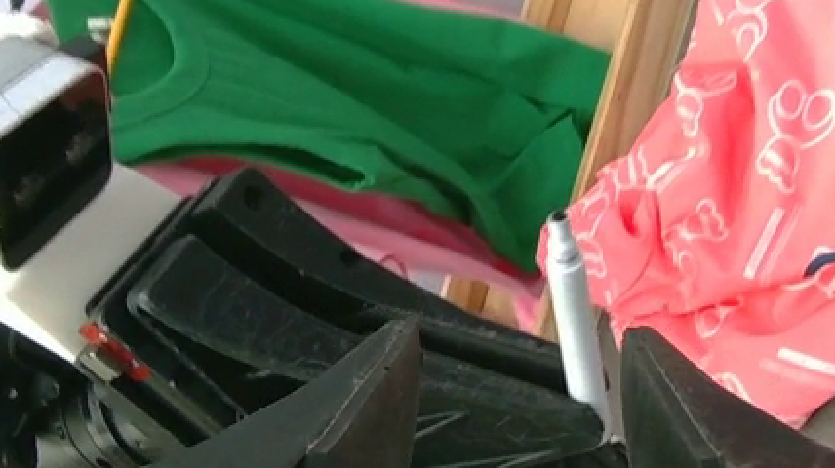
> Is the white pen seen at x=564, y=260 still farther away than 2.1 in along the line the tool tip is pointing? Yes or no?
No
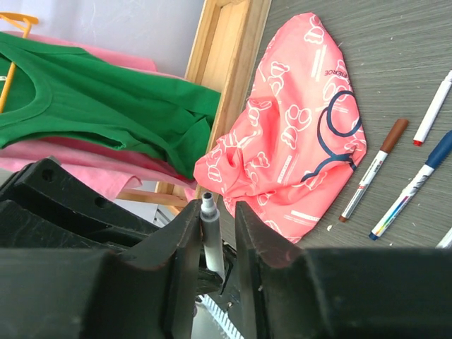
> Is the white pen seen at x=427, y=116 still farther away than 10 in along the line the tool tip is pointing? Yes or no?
No
